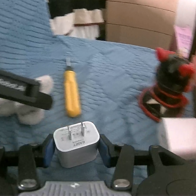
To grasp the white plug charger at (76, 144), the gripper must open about 3 cm.
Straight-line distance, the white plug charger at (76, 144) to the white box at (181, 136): 13 cm.
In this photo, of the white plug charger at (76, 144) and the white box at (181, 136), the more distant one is the white box.
